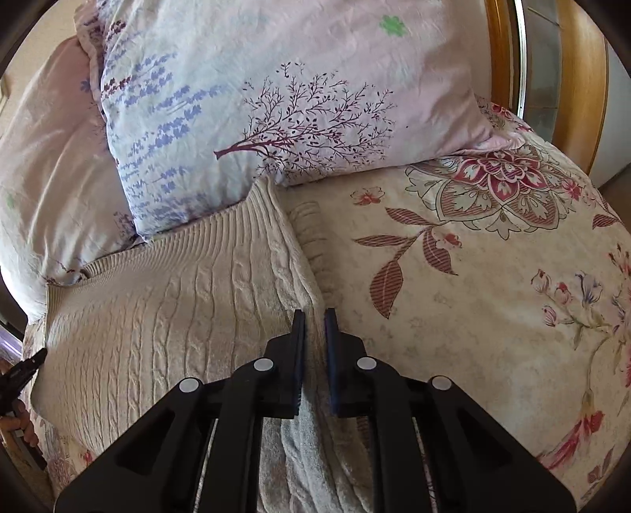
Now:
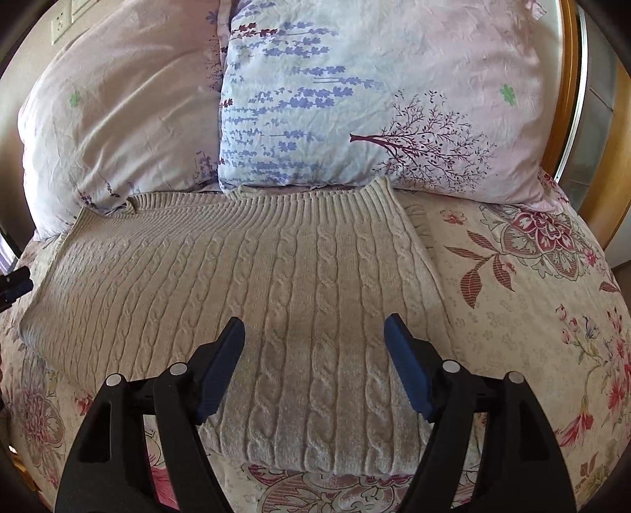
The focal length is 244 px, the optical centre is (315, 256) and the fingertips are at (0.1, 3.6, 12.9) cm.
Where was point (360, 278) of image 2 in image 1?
[236, 312]
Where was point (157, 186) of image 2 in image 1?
[96, 254]
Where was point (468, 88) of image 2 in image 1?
[331, 40]
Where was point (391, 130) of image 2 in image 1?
[252, 128]
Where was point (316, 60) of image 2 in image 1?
[165, 91]
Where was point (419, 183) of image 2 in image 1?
[313, 172]
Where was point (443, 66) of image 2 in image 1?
[290, 30]
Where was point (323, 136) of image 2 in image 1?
[191, 165]
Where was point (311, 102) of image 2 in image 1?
[171, 136]
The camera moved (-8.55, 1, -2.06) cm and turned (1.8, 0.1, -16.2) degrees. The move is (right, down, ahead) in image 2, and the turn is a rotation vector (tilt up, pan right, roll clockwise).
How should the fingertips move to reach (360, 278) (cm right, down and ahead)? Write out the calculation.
Match in image 1: (236, 312)
Lens distortion: small
With the camera's turn undone = (236, 312) rotated by (-1.8, -0.1, 16.2) degrees = (221, 295)
Parallax in x = 221 - 360 = -139 px
Pixels from centre = 221 - 315 = -94 px
Depth = (focal length * move right - pixels from centre * move ahead) / parallax = (244 * (-8.55) - (-94) * (-2.06)) / (-139) = (-2086.2 - 193.64) / (-139) = -2279.84 / (-139) = 16.4 cm
Right of the camera = (x - centre x) * depth / focal length = (360 - 315) * 16.4 / 244 = 3.0 cm
Down from the camera = (y - centre y) * depth / focal length = (278 - 256) * 16.4 / 244 = 1.5 cm
From the fingertips = (right, down, depth) - fingertips = (3.0, 1.5, 16.4) - (0.1, 3.6, 12.9) = (2.9, -2.1, 3.5) cm
Between the fingers? no
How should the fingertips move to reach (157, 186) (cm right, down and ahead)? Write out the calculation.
Match in image 1: (96, 254)
Lens distortion: too large to triangulate
Depth by eye ≈ 25.0 cm
Right of the camera ≈ -19.7 cm
Down from the camera ≈ -8.8 cm
From the fingertips = (right, down, depth) - fingertips = (-19.7, -8.8, 25.0) - (0.1, 3.6, 12.9) = (-19.8, -12.4, 12.1) cm
Between the fingers? no
